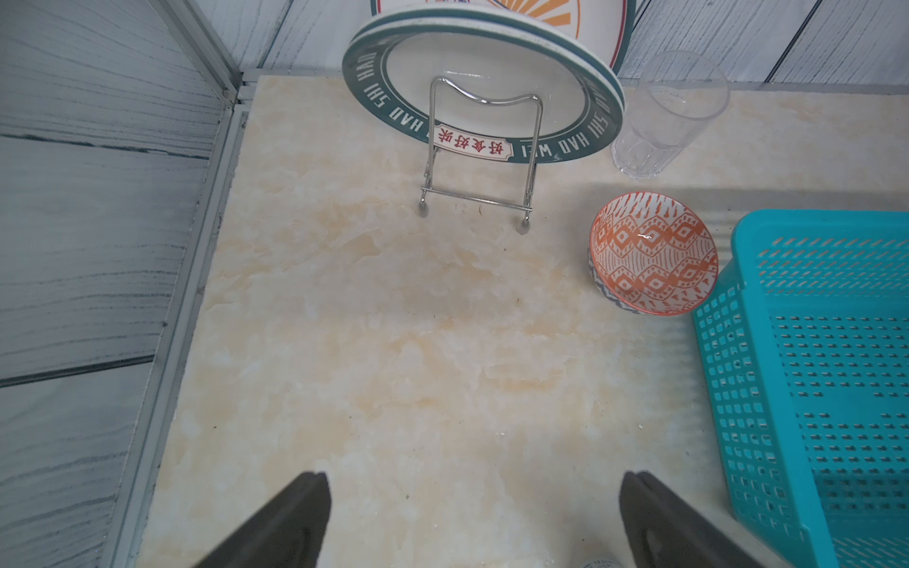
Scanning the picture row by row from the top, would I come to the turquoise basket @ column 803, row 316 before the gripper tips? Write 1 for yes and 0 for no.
1.
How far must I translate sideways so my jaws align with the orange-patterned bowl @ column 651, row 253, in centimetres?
19.2 cm right or so.
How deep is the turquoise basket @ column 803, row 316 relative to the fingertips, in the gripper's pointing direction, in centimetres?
Something like 22.4 cm.
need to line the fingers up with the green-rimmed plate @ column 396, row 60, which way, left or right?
The green-rimmed plate @ column 396, row 60? left.
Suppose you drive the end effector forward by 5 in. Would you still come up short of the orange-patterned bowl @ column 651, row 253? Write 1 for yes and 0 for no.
1
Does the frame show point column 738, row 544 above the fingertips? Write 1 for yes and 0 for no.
0.
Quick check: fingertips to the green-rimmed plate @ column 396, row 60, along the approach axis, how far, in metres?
About 0.197 m.
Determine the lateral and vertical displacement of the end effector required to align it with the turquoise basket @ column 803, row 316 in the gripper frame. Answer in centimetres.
It's 34.9 cm right and 7.3 cm down.
